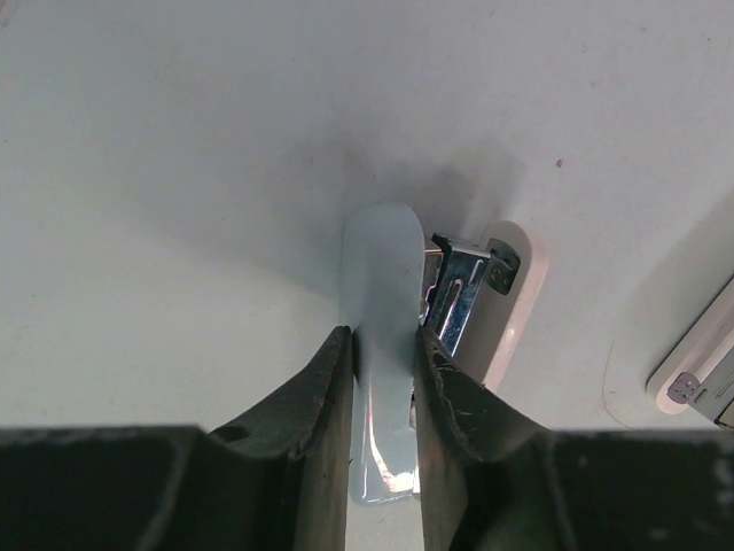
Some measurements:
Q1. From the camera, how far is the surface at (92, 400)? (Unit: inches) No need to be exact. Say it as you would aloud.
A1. Six inches

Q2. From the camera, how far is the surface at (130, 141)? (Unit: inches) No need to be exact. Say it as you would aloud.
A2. Five inches

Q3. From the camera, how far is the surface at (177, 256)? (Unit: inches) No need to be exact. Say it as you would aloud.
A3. Six inches

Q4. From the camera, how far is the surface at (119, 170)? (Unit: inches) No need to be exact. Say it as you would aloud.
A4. Five inches

